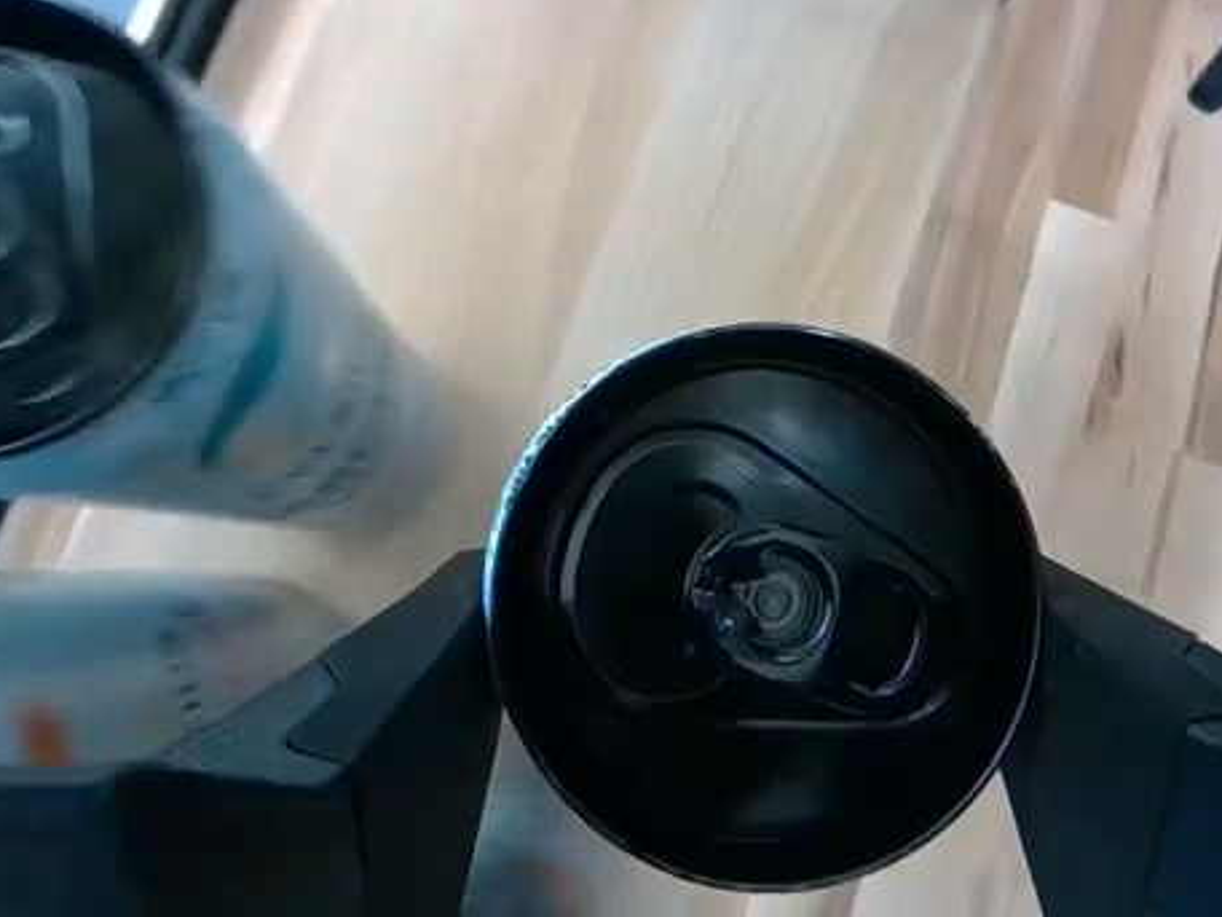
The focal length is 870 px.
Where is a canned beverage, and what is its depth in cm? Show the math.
Location: (79, 323)
Edges: (85, 498), (128, 41)
Apparent size = √((128 - 85)² + (498 - 41)²) = 459 px
Real size ≈ 5.4 cm
Depth = focal length · real size / apparent size = 870 · 5.4 / 459 = 10.2 cm
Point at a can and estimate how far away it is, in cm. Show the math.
Location: (765, 556)
Edges: (489, 607), (1041, 607)
Apparent size = 1041 - 489 = 552 px
Real size ≈ 5.5 cm
Depth = focal length · real size / apparent size = 870 · 5.5 / 552 = 8.7 cm
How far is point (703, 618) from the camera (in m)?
0.09
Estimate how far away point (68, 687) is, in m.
0.11
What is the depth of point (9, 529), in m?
0.38
